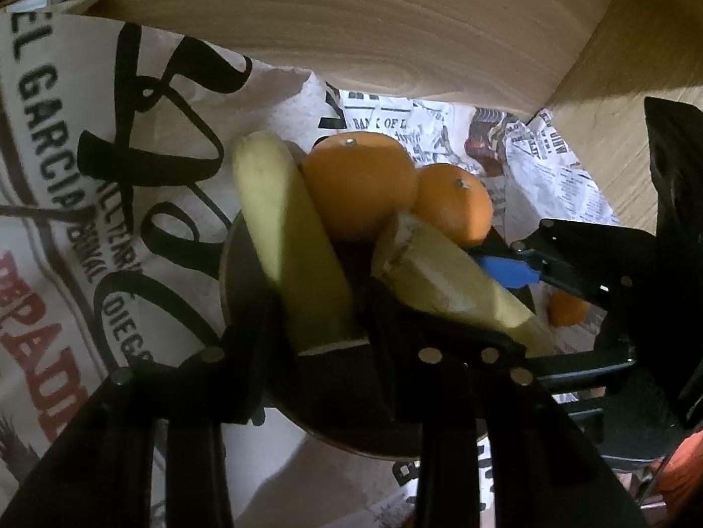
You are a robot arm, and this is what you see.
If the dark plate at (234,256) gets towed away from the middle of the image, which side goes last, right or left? right
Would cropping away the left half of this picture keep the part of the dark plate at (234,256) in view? no
